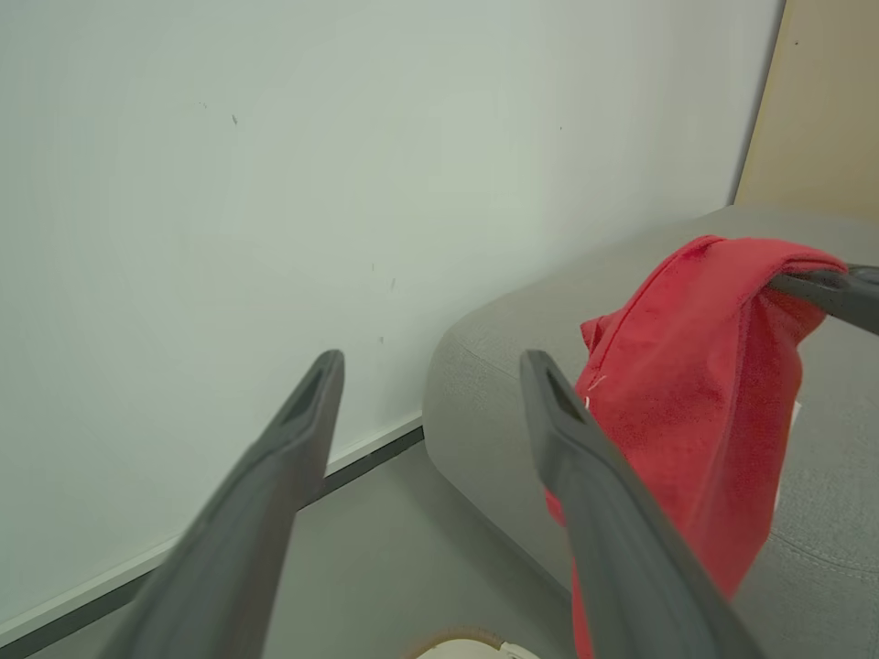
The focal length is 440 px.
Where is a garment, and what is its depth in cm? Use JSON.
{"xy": [687, 385], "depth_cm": 19.7}
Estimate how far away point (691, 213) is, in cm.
128.2
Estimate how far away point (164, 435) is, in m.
0.559
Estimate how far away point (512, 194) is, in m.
0.789
